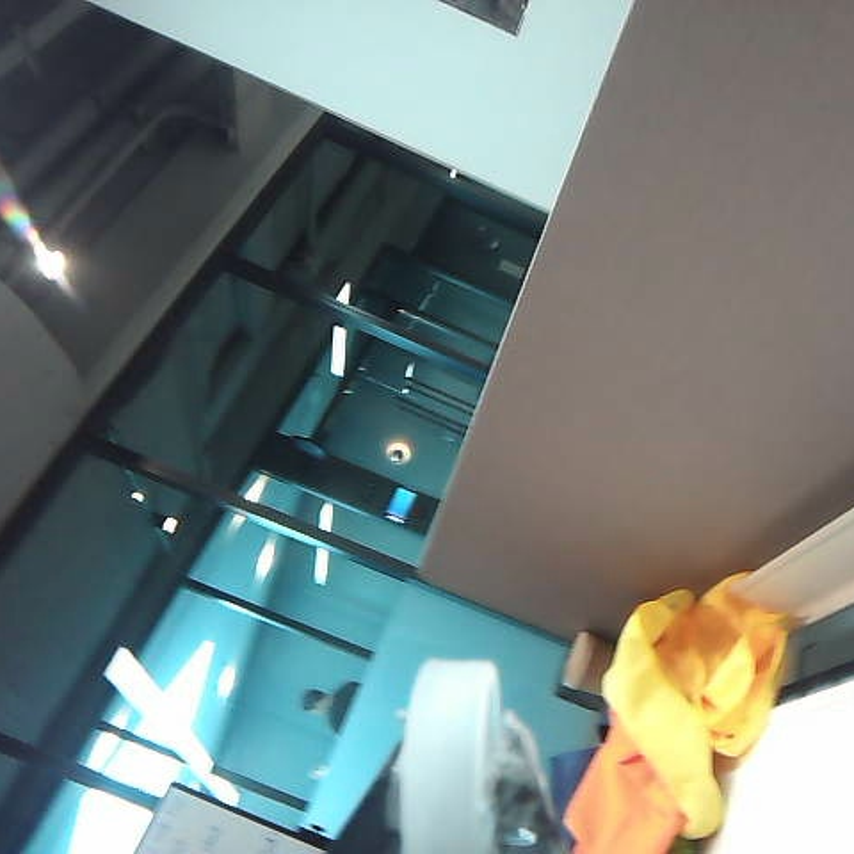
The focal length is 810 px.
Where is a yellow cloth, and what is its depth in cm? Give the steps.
Location: (692, 676)
Edges: (613, 659), (764, 726)
Apparent size = sqrt((764 - 613)^2 + (726 - 659)^2) = 165 px
Physical size: about 14.5 cm
Distance from the camera = focal length * physical size / apparent size = 810 * 14.5 / 165 = 71.2 cm
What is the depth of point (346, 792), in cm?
270.6
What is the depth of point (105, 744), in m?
3.804
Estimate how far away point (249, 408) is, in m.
4.902
